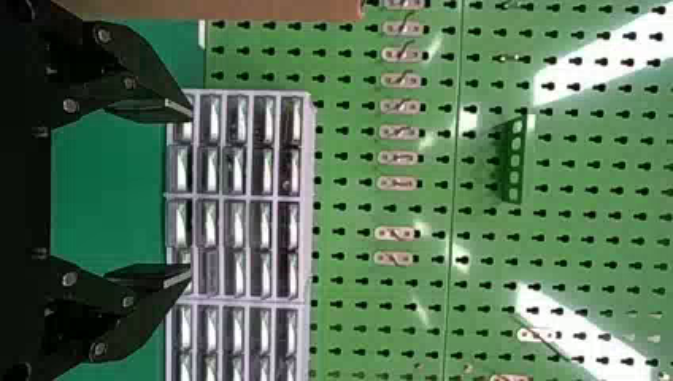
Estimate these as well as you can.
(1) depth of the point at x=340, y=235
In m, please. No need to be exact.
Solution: 0.72m
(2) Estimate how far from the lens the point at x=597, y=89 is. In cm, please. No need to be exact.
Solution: 70cm
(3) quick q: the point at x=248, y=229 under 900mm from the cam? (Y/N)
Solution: Y
